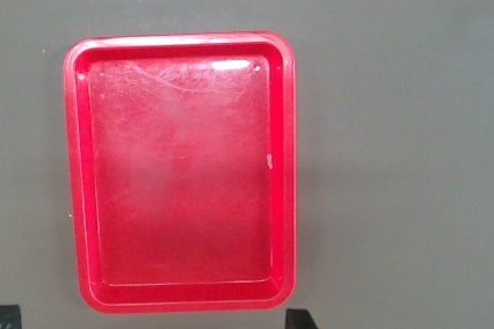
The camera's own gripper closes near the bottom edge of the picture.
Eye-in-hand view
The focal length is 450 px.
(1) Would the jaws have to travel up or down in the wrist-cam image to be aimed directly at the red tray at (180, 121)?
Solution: Up.
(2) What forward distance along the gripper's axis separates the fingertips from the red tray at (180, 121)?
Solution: Roughly 40 cm.
